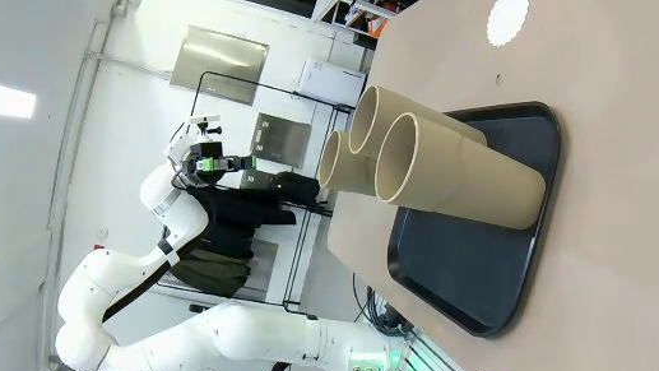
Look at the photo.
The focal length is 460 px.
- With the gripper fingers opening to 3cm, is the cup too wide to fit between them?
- yes
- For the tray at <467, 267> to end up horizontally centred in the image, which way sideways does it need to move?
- left
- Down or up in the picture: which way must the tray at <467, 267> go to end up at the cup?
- up
